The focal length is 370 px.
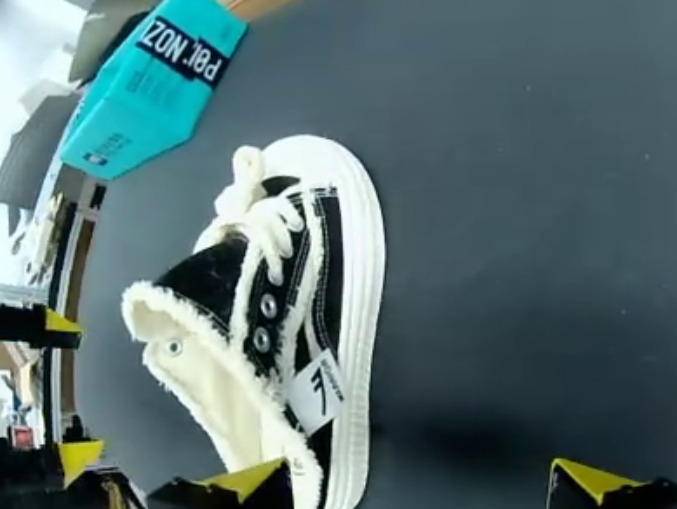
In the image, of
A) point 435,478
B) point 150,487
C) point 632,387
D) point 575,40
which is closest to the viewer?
point 632,387

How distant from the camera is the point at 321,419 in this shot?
17.8cm

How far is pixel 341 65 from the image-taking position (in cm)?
32.6

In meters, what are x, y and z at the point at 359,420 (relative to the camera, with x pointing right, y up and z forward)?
(0.010, -0.099, 0.204)

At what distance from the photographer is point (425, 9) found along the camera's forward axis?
0.966ft

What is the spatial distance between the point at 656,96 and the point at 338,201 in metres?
0.224

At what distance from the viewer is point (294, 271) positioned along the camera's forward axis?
19.3cm

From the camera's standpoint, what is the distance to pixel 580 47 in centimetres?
19.7

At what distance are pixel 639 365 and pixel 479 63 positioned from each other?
0.235 metres

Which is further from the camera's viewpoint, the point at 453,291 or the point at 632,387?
the point at 453,291

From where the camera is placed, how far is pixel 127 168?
1.903 ft

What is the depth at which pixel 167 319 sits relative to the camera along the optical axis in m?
0.186

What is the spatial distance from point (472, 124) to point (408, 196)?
0.221ft

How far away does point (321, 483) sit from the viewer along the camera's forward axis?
16.8 centimetres

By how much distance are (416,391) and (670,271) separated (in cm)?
16.3

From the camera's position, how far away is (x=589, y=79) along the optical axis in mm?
188

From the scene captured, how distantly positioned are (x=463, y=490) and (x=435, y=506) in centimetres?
2.1

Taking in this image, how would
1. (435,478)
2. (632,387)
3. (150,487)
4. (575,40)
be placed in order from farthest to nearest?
(150,487) → (575,40) → (435,478) → (632,387)

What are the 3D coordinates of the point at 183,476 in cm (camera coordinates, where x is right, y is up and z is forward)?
(-17.2, -21.2, 30.2)

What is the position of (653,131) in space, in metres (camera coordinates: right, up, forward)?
(0.184, 0.090, 0.155)

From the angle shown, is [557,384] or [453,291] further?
[453,291]

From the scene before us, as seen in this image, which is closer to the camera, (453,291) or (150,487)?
(453,291)

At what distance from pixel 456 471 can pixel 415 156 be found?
0.204m
